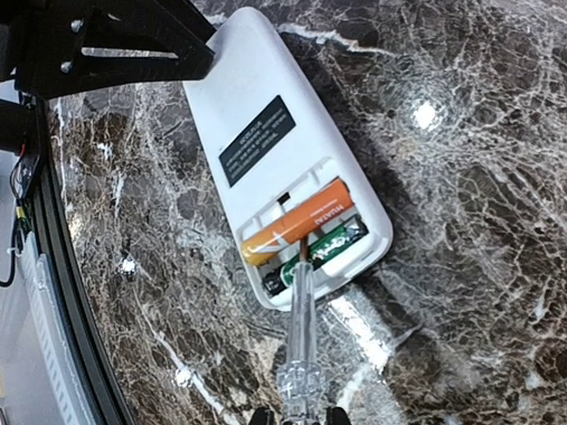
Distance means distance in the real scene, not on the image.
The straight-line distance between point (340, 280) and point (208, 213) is three inches.
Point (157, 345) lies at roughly eight inches from the camera.
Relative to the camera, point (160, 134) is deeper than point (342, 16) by three inches.
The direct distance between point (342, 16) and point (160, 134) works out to five inches.
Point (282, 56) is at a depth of six inches.
